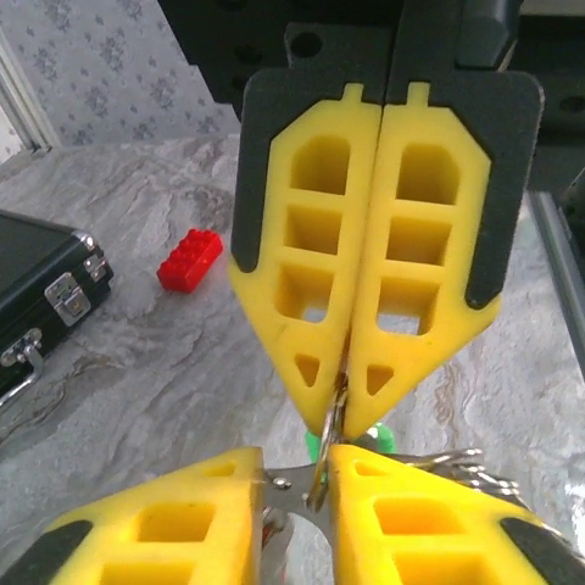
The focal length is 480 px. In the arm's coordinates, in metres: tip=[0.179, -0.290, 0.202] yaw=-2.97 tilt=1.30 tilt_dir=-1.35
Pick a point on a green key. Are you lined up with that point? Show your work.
Green key: pixel (375, 435)
Spot straight below the gripper: (297, 488)
Error right in the image ≈ 0.017 m
Error up in the image ≈ 0.009 m
Image right, in the arm's axes = (cos(yaw), sin(yaw)) = (cos(-2.97), sin(-2.97)) = (-0.985, -0.171)
Image up, in the arm's axes = (-sin(yaw), cos(yaw)) = (0.171, -0.985)
Move = error right × image right + error up × image up = 0.017 × (-0.985, -0.171) + 0.009 × (0.171, -0.985) = (-0.015, -0.012) m
Goal = tip + move = (0.179, -0.290) + (-0.015, -0.012) = (0.164, -0.302) m
Distance to move = √((-0.015)² + (-0.012)²) = 0.019 m
Lined up (within 0.02 m)? 0.019 < 0.02, so yes
